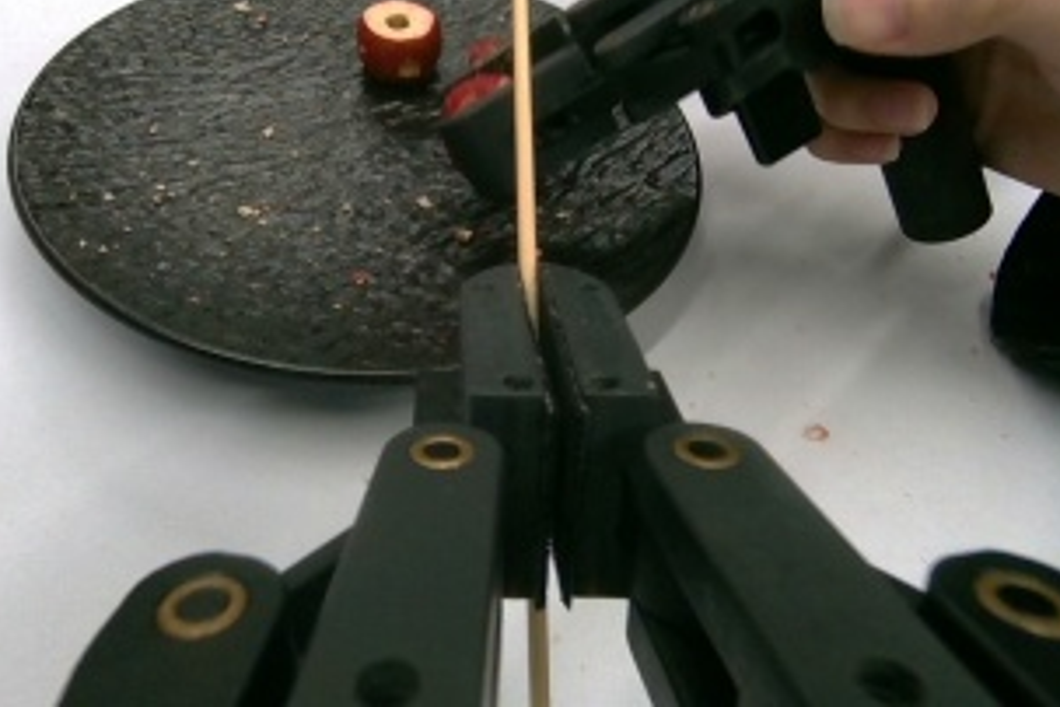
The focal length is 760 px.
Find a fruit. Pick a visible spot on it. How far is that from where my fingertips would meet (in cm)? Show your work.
Where the fingertips would meet: pixel (516, 337), depth ≈ 11.4 cm
Fruit: pixel (397, 22), depth ≈ 27.1 cm
Forward = object depth - fingertip depth = 27.1 - 11.4 = 15.7 cm
Right of the fingertips ≈ -2.9 cm
Down from the fingertips ≈ -10.2 cm
Total distance = sqrt(forward^2 + right^2 + down^2) = sqrt(15.7^2 + (-2.9)^2 + (-10.2)^2) = 18.9 cm
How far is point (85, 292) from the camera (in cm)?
17.7
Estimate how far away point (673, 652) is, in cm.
7.0
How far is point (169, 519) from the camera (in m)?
0.17
